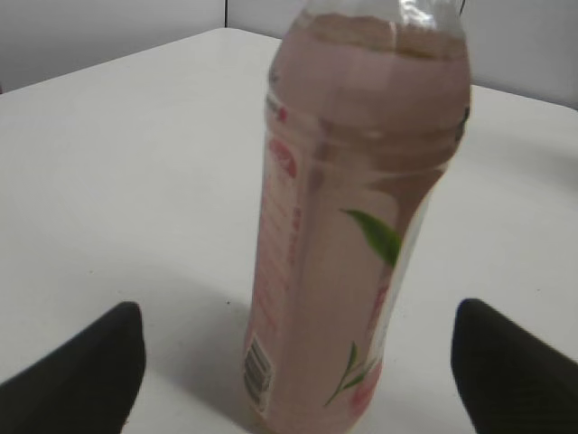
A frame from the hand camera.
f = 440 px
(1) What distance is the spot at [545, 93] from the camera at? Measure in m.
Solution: Looks like 0.584 m.
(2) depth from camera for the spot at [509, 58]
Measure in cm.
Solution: The spot at [509, 58] sits about 58.4 cm away.
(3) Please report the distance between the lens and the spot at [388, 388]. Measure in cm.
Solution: 23.0 cm.
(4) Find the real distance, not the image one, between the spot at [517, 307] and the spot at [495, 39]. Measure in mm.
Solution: The distance is about 425 mm.
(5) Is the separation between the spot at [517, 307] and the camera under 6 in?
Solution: No.
